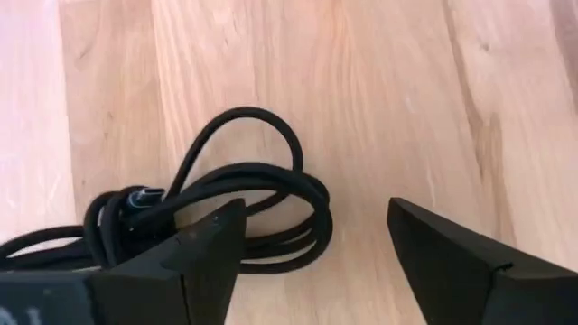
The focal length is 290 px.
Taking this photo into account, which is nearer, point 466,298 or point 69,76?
point 466,298

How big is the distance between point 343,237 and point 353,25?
9.8 centimetres

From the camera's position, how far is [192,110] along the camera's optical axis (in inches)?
5.43

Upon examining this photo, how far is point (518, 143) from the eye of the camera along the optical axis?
125 millimetres

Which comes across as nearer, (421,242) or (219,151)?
(421,242)

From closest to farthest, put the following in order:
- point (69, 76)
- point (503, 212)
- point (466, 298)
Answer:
1. point (466, 298)
2. point (503, 212)
3. point (69, 76)

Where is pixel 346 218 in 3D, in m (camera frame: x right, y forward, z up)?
(0.024, 0.127, -0.023)

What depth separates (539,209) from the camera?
12.2 centimetres

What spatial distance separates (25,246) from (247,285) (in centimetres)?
10.6

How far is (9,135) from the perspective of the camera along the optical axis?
14.3 cm

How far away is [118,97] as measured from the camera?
0.463 feet

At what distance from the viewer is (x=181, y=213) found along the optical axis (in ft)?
0.426

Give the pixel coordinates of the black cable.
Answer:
(260, 172)

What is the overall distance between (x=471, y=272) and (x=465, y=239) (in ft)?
0.034

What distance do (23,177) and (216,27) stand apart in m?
0.119

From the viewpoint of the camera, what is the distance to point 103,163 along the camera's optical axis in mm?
138

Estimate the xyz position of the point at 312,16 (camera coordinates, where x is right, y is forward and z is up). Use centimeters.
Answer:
(1.0, 13.9, 7.1)

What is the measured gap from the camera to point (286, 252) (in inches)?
4.90
